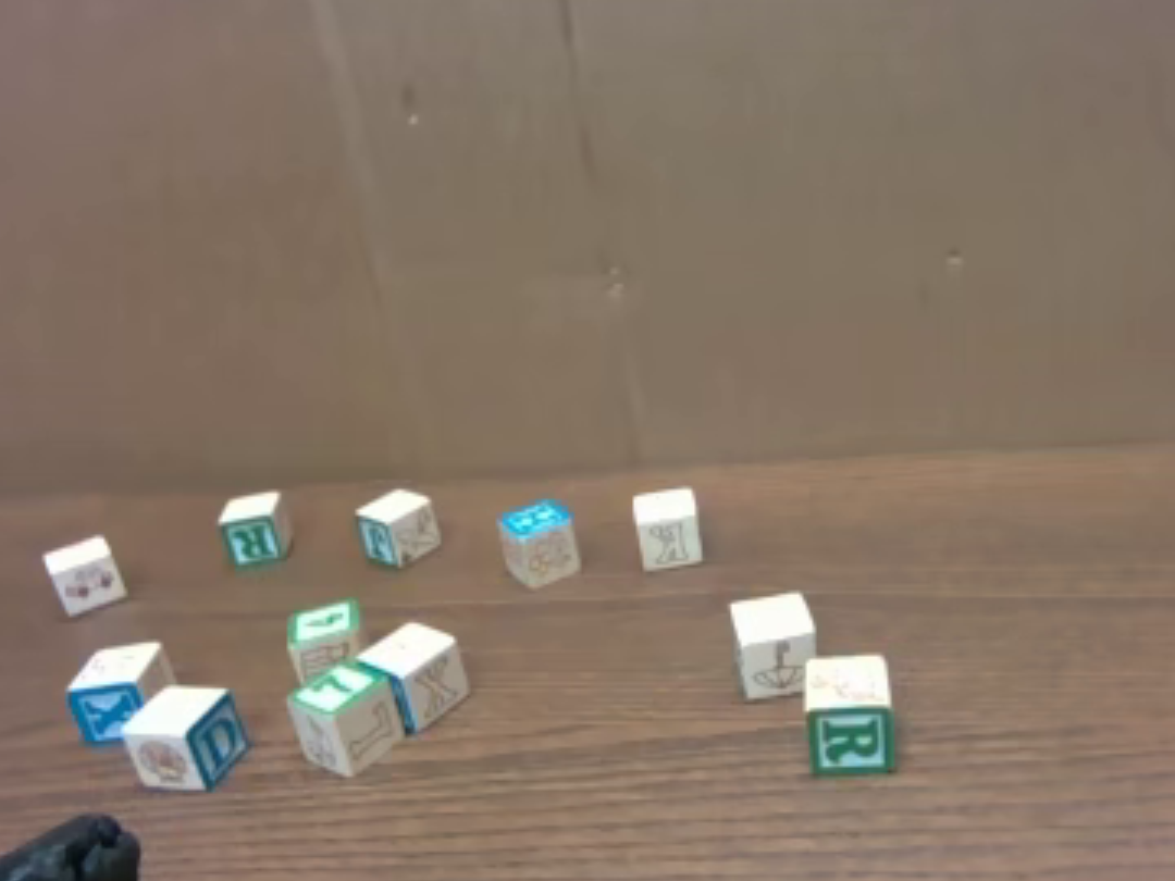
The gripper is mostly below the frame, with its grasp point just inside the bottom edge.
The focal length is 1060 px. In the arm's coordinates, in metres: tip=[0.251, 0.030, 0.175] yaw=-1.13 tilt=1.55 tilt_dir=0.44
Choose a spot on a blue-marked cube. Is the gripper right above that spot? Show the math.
Blue-marked cube: pixel (122, 677)
Where the gripper would land: below the image
Error right in the image: about -0.270 m
Error up in the image: about 0.301 m
Image right, in the arm's axes = (cos(yaw), sin(yaw)) = (cos(-1.13), sin(-1.13)) = (0.427, -0.904)
Image up, in the arm's axes = (-sin(yaw), cos(yaw)) = (0.904, 0.427)
Move = error right * image right + error up * image up = -0.270 * (0.427, -0.904) + 0.301 * (0.904, 0.427) = (0.157, 0.373) m
New position = tip + move = (0.251, 0.030) + (0.157, 0.373) = (0.408, 0.403) m
Distance to move = sqrt(0.157^2 + 0.373^2) = 0.405 m
Lined up (within 0.02 m)? 0.405 >= 0.02, so no
